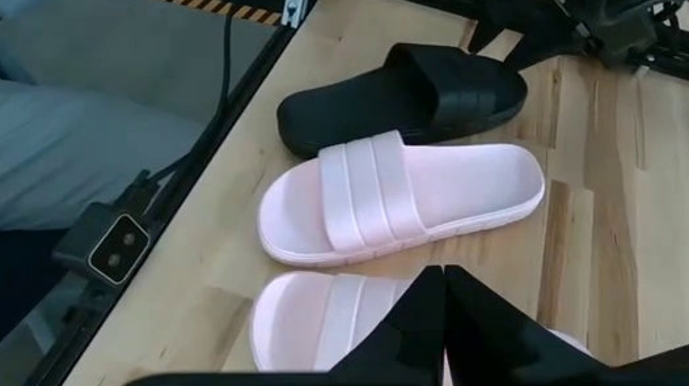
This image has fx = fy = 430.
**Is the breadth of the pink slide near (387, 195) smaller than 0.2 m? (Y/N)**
Y

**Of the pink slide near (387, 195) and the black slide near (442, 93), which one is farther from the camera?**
The black slide

